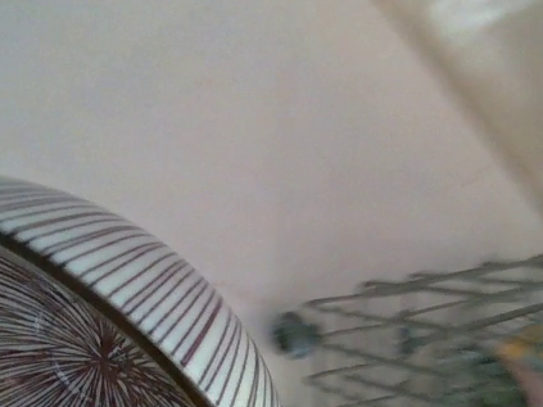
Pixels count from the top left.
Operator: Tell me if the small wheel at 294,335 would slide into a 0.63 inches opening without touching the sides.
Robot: no
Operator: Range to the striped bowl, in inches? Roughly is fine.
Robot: 5 inches
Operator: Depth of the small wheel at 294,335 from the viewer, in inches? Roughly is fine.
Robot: 14 inches
